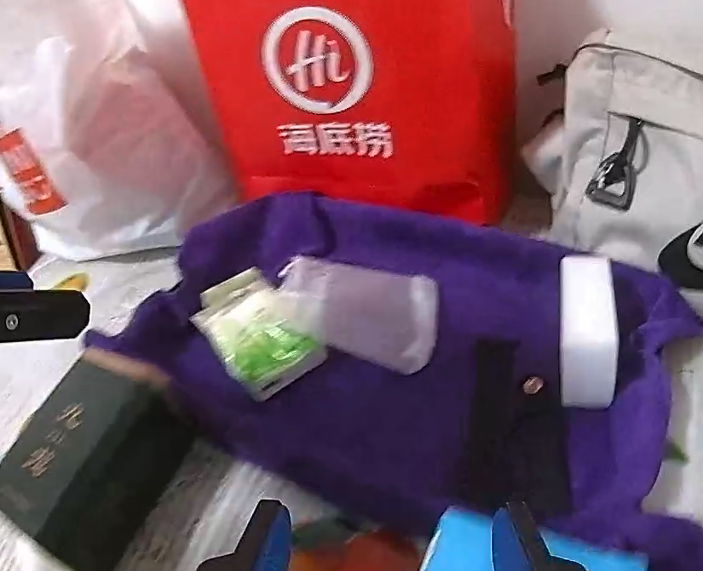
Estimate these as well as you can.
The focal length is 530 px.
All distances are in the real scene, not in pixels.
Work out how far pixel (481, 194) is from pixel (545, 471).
They're about 8.2 in apart.
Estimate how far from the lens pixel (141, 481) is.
I'd say 10.4 in.
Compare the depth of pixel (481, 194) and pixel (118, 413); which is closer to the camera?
Pixel (118, 413).
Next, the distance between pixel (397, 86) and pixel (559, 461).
I'd say 10.2 in.
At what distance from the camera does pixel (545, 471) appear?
The camera is 9.7 in from pixel (545, 471).
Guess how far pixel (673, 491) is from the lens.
8.9 in or so.
